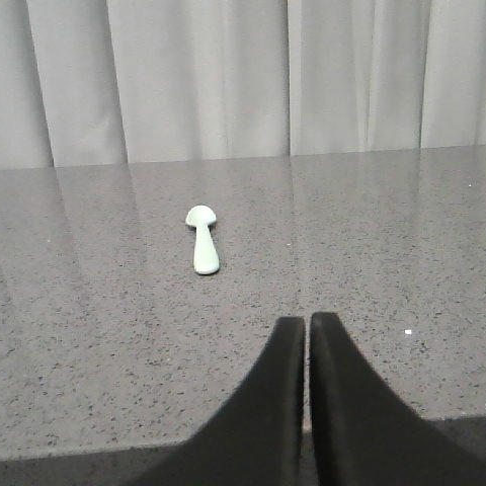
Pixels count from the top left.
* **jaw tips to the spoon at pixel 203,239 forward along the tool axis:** 347 mm
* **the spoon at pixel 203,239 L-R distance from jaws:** left: 93 mm
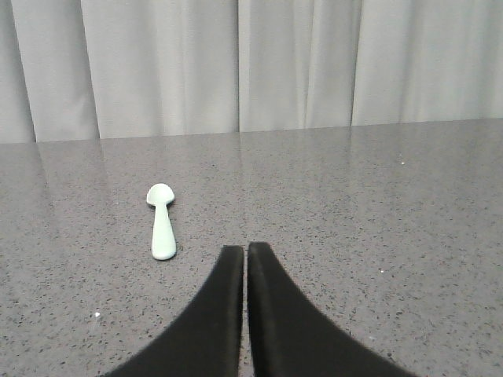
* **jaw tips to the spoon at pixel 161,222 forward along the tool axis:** 251 mm
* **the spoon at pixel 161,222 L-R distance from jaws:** left: 80 mm
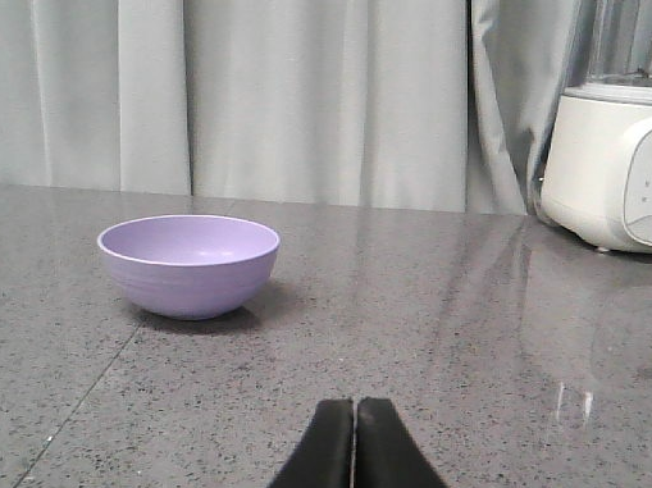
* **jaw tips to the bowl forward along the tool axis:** 304 mm
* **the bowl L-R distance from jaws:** left: 110 mm
